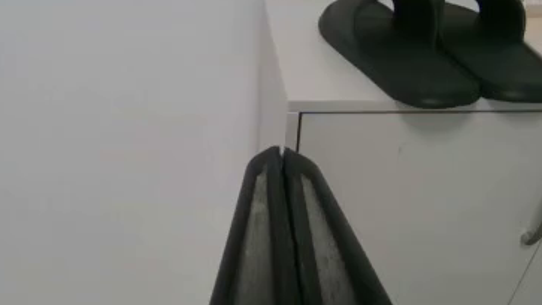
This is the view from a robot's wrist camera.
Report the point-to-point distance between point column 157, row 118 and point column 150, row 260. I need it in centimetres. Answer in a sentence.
I'd say 29.8cm.
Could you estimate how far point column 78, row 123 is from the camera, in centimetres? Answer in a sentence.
It's roughly 71.0cm from the lens.
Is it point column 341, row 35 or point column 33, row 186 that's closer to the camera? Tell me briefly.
Point column 341, row 35, by the look of it.
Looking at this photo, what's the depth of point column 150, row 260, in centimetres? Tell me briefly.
Estimated at 87.2cm.
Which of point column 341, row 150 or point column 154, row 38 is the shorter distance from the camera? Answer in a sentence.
Pretty sure it's point column 341, row 150.
